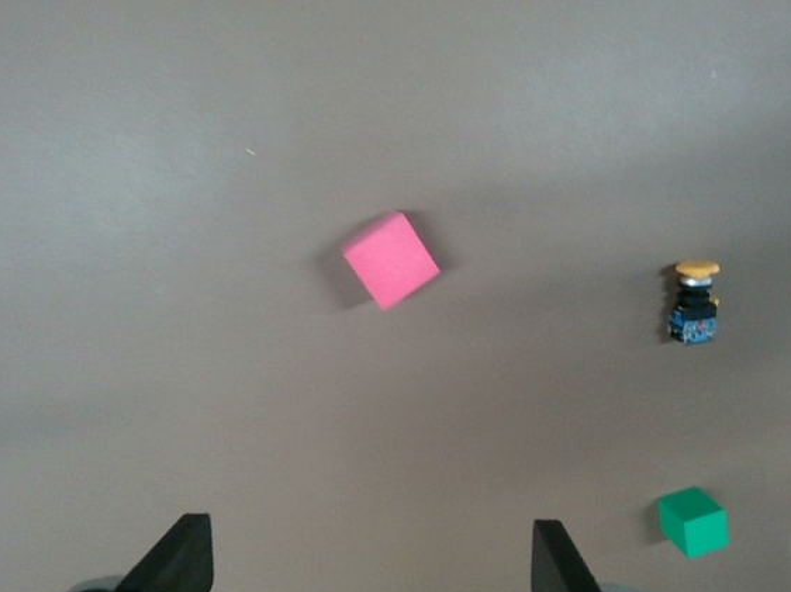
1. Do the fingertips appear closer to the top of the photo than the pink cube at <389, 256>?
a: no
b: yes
a
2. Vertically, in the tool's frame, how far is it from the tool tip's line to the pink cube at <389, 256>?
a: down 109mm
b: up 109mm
b
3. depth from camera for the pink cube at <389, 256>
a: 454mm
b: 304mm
a
